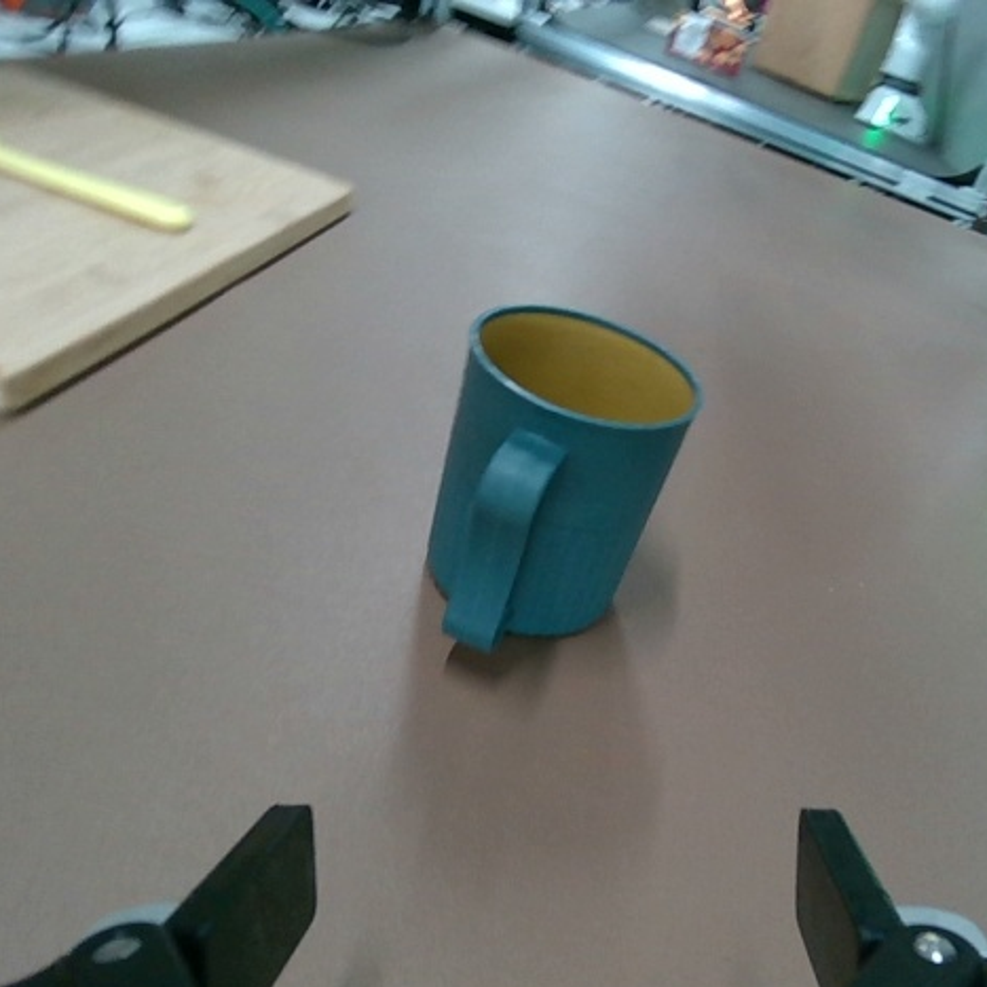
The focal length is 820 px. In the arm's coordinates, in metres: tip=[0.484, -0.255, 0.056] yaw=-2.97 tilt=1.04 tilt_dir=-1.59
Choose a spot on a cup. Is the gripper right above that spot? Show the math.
Cup: pixel (561, 495)
Going straight down, the gripper lands at: (495, 966)
Gap right in the picture ≈ -0.004 m
Gap up in the picture ≈ 0.112 m
Picture right, in the arm's axes = (cos(yaw), sin(yaw)) = (cos(-2.97), sin(-2.97)) = (-0.985, -0.171)
Picture up, in the arm's axes = (-sin(yaw), cos(yaw)) = (0.171, -0.985)
Move = gap right · picture right + gap up · picture up = -0.004 · (-0.985, -0.171) + 0.112 · (0.171, -0.985) = (0.023, -0.110) m
Target = tip + move = (0.484, -0.255) + (0.023, -0.110) = (0.507, -0.365) m
Distance to move = √(0.023² + (-0.110)²) = 0.112 m
Lined up (within 0.02 m)? 0.112 ≥ 0.02, so no
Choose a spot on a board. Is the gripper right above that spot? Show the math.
Board: pixel (100, 233)
Going straight down, the gripper lands at: (495, 966)
Gap right in the picture ≈ -0.235 m
Gap up in the picture ≈ 0.315 m
Picture right, in the arm's axes = (cos(yaw), sin(yaw)) = (cos(-2.97), sin(-2.97)) = (-0.985, -0.171)
Picture up, in the arm's axes = (-sin(yaw), cos(yaw)) = (0.171, -0.985)
Move = gap right · picture right + gap up · picture up = -0.235 · (-0.985, -0.171) + 0.315 · (0.171, -0.985) = (0.285, -0.270) m
Target = tip + move = (0.484, -0.255) + (0.285, -0.270) = (0.769, -0.525) m
Distance to move = √(0.285² + (-0.270)²) = 0.393 m
Lined up (within 0.02 m)? 0.393 ≥ 0.02, so no
